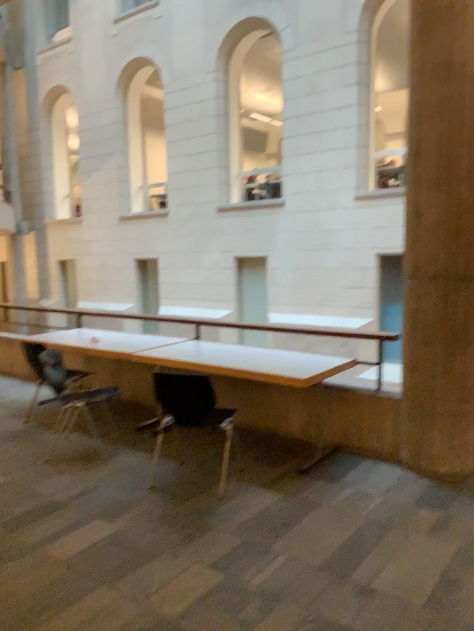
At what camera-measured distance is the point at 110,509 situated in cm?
327

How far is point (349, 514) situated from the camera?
315cm

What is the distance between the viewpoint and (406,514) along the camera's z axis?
3139 millimetres

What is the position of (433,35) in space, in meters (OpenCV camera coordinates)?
(1.26, -1.79, 3.35)

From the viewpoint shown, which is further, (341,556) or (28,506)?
(28,506)

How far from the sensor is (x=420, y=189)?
347 cm

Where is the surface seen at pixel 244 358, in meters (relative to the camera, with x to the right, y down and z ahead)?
(0.06, 0.34, 4.14)

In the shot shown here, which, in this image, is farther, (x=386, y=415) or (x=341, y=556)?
(x=386, y=415)

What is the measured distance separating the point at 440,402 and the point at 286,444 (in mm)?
1326

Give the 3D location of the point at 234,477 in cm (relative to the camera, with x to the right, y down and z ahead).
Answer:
(-1, 114, 371)

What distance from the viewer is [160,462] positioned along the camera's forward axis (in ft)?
13.1

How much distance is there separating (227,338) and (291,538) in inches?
92.3

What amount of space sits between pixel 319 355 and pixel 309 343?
643 mm

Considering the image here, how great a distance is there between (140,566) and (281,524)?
843mm

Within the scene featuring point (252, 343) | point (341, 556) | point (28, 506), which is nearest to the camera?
point (341, 556)

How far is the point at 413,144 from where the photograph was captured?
3478 mm

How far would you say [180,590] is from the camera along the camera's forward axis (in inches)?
96.3

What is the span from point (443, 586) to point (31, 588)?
1.93 metres

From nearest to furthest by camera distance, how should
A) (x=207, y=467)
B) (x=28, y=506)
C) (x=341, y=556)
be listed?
(x=341, y=556)
(x=28, y=506)
(x=207, y=467)

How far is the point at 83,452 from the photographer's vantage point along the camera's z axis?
4.13 metres

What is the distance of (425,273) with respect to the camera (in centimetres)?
351

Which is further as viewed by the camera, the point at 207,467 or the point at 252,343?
the point at 252,343

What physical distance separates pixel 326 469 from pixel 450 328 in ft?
4.39
